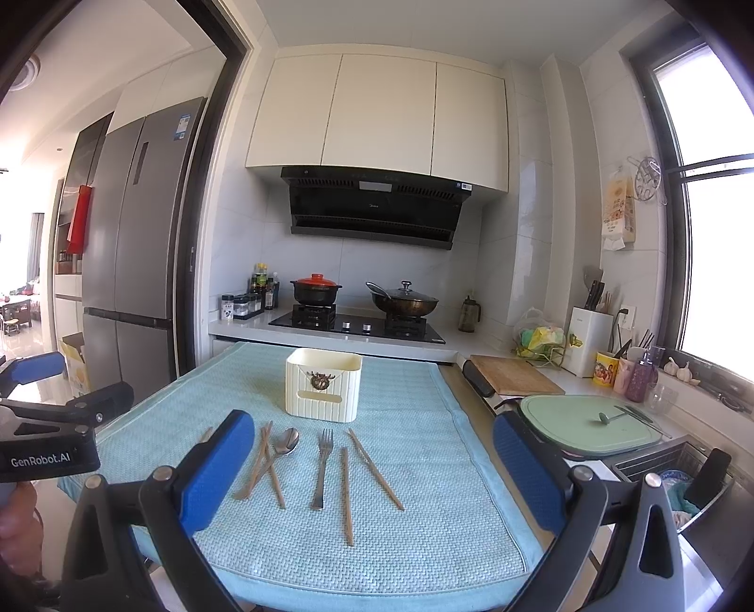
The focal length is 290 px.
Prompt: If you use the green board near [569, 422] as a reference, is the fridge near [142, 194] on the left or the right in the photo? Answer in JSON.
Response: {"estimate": "left"}

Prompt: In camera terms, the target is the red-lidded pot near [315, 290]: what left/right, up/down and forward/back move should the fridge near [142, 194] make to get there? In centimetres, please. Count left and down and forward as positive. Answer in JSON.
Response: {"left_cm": -81.0, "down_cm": 44.9, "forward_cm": 36.9}

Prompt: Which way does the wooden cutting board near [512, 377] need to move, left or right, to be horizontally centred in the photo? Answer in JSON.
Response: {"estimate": "left"}

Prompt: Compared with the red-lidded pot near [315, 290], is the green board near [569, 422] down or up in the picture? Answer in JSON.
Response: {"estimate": "down"}

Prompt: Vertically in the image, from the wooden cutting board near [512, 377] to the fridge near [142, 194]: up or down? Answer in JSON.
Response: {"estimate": "up"}

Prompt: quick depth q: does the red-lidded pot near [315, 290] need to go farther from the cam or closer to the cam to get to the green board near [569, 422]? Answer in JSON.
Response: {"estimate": "closer"}

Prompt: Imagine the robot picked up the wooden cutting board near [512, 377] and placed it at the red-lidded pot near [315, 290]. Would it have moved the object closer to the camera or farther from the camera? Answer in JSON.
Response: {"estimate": "farther"}

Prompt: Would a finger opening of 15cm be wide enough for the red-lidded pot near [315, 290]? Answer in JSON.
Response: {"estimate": false}

